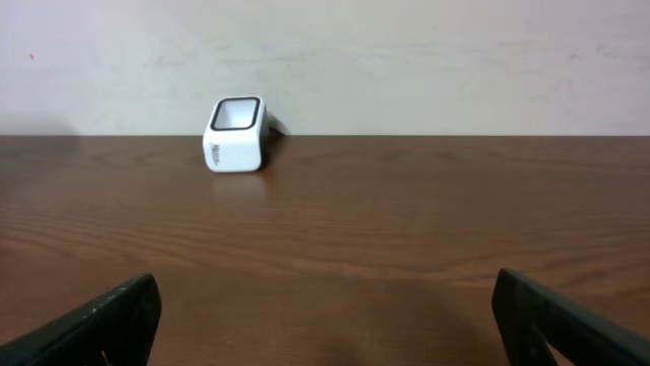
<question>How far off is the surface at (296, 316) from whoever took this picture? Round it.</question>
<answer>roughly 11 inches</answer>
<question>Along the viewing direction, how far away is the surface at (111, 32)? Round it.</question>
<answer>roughly 23 inches</answer>
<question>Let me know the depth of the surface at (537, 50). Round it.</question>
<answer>roughly 20 inches</answer>
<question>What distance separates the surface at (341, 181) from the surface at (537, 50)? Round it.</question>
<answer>roughly 14 inches</answer>
